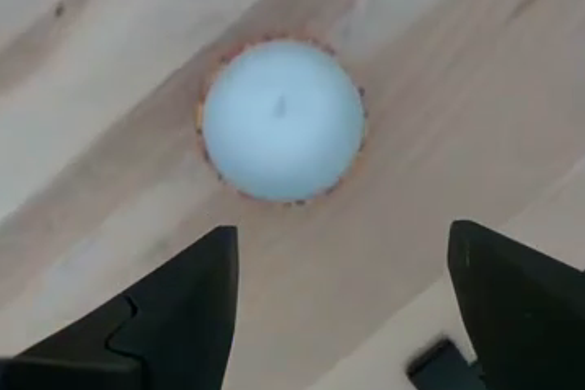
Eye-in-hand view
With respect to the fingers, the small round white candle at (281, 129) is located on the left.
Only counting the approach direction, the small round white candle at (281, 129) is forward of the fingertip plane by 8.2 cm.
